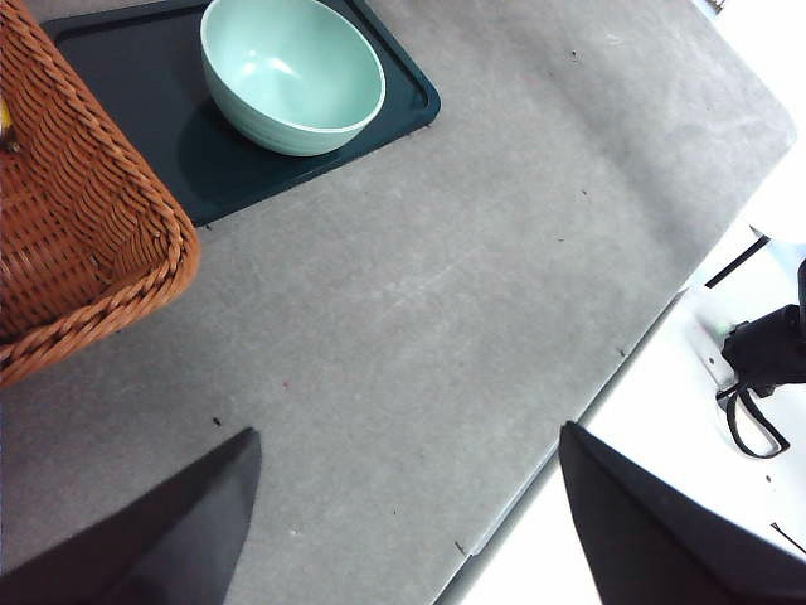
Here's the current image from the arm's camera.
I need to line up with the basket seen at (98, 246). How far sideways?
A) 0.169 m left
B) 0.169 m right

A

From the fingertips, how far forward (along the gripper axis) is the banana seen at (9, 144)?
A) 0.112 m
B) 0.370 m
C) 0.203 m

C

In the photo, does the banana seen at (9, 144) appear to the left of the hand?
A) Yes
B) No

A

how far up or down should you move the gripper, in its own frame, to line up on the banana seen at (9, 144)?
A) 0.044 m down
B) 0.044 m up

B

Tell me how much farther the gripper must advance to line up with the basket seen at (98, 246).
A) 0.194 m
B) 0.091 m
C) 0.043 m

A

